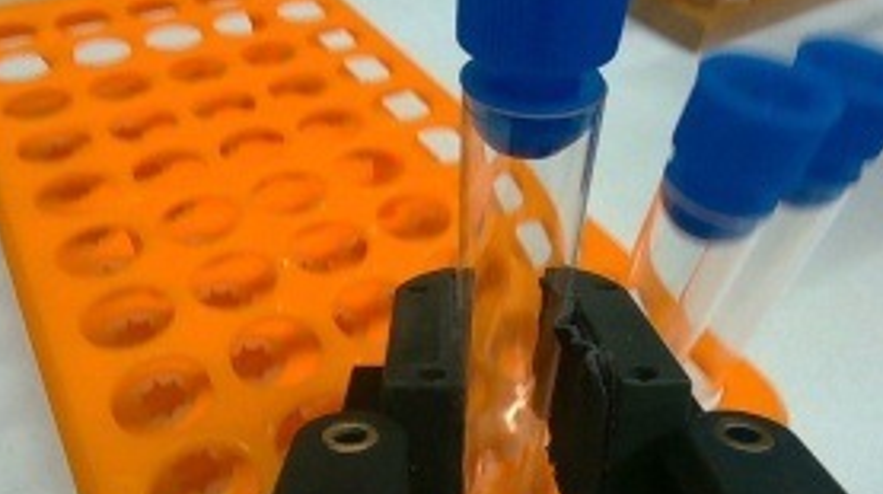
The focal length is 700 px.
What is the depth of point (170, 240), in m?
0.157
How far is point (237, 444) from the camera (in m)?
0.123
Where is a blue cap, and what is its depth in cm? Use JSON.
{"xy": [875, 74], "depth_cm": 8.8}
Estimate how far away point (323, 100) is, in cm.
20.0
